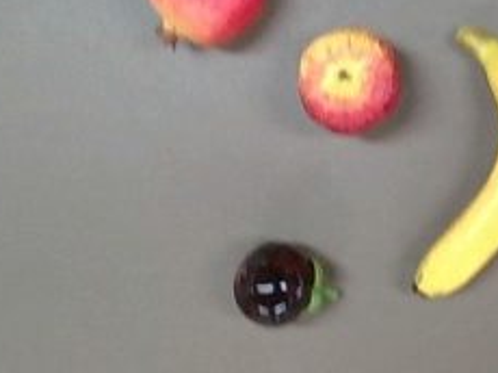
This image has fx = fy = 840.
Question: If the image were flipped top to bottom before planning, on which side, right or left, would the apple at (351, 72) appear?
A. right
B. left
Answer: A

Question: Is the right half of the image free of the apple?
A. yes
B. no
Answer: B

